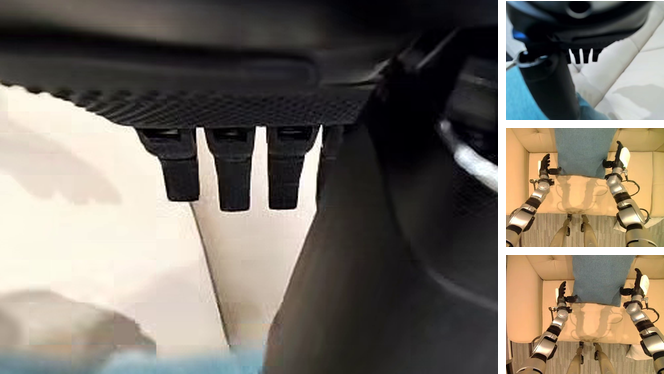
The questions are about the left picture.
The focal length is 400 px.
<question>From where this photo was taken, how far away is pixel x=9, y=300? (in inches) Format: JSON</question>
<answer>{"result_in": 9.4}</answer>
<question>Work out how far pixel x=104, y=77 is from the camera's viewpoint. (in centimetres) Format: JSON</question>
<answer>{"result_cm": 6.4}</answer>
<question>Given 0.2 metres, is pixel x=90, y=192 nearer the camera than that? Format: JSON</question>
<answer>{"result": false}</answer>
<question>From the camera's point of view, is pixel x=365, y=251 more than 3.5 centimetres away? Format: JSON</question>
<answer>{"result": true}</answer>
